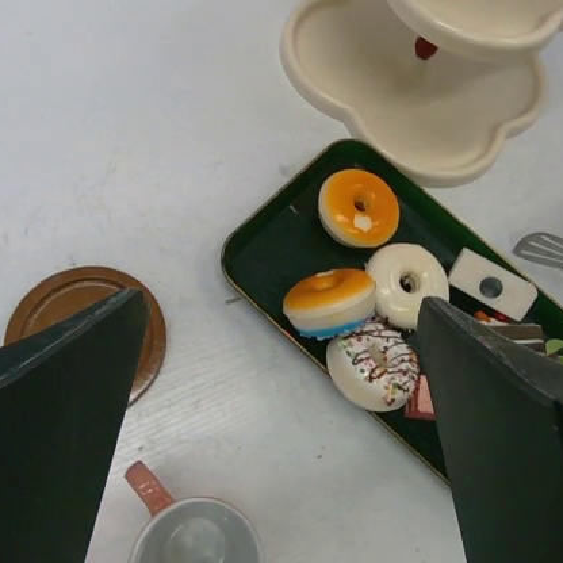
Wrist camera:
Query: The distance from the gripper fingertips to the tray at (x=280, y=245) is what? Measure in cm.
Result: Approx. 29.2 cm.
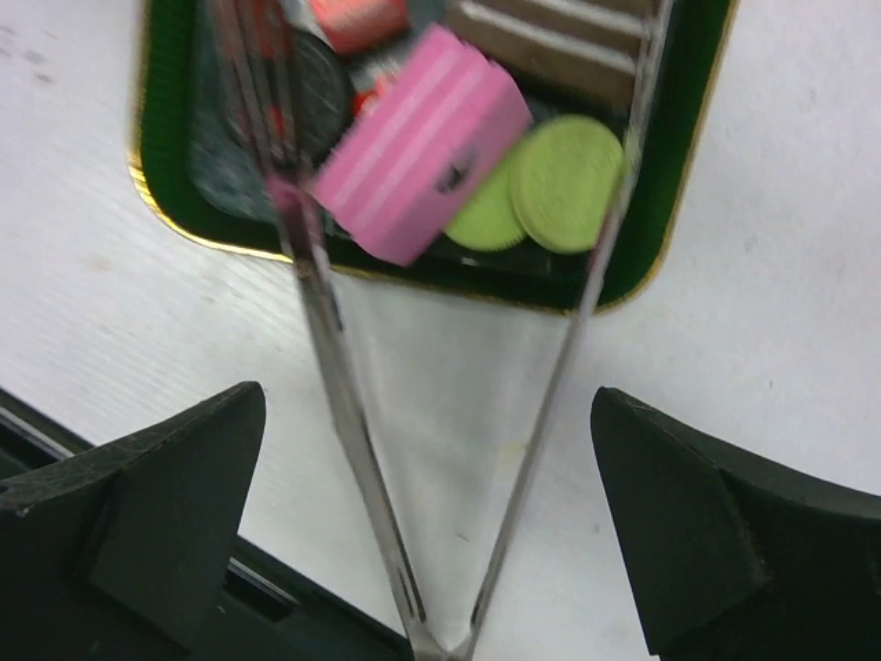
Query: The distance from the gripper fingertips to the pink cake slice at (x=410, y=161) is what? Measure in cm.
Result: Approx. 6.9 cm.
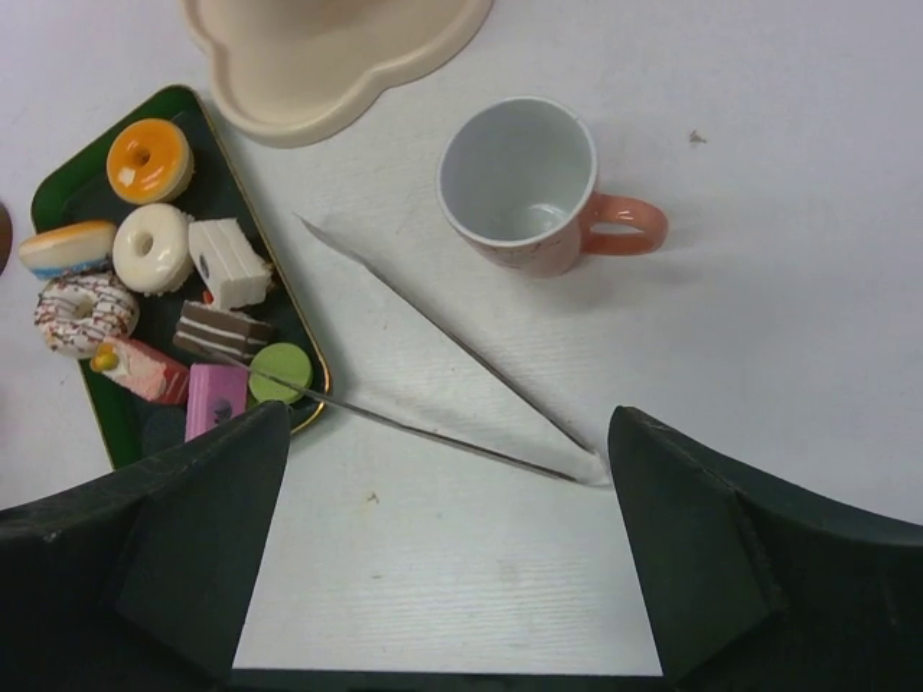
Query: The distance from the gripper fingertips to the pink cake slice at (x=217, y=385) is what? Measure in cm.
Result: Approx. 27.4 cm.
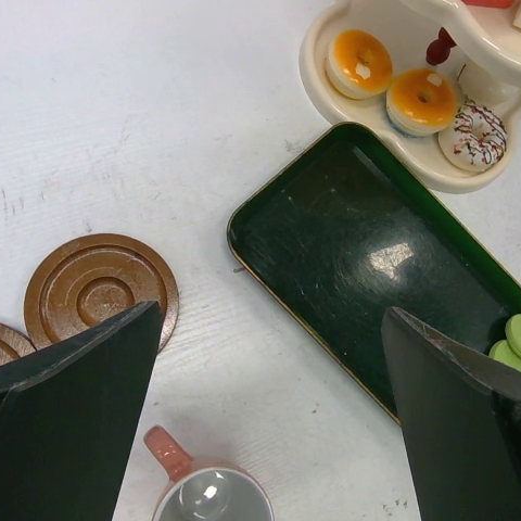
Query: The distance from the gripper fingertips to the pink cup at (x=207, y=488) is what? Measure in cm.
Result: Approx. 19.2 cm.
